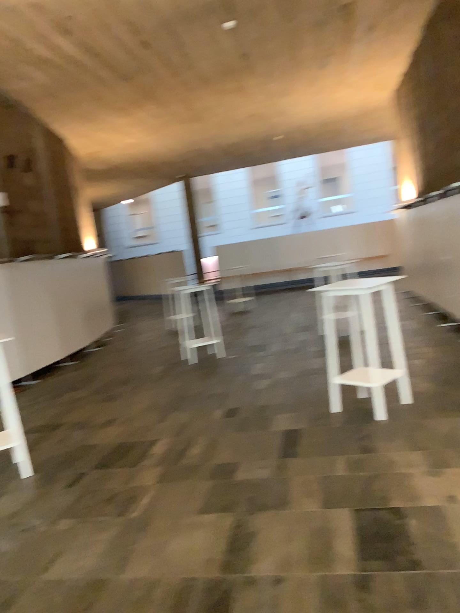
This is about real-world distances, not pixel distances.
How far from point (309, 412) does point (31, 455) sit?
2.61 m

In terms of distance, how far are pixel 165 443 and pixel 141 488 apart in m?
0.82

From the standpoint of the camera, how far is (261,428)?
4.52 metres

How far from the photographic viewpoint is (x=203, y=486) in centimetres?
356

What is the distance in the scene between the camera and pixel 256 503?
3219mm

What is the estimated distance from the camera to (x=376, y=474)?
11.1 feet

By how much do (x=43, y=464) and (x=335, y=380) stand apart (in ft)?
8.95

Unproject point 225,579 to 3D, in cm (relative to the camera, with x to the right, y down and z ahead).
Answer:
(-2, 139, 252)

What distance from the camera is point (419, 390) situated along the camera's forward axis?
4938 millimetres

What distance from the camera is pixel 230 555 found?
270cm

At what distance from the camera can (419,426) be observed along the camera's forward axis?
408 centimetres

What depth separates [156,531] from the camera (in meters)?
3.05

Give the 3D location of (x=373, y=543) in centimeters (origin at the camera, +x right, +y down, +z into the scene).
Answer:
(75, 126, 262)

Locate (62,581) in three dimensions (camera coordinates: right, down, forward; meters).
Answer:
(-0.89, 1.50, 2.70)

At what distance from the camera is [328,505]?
121 inches
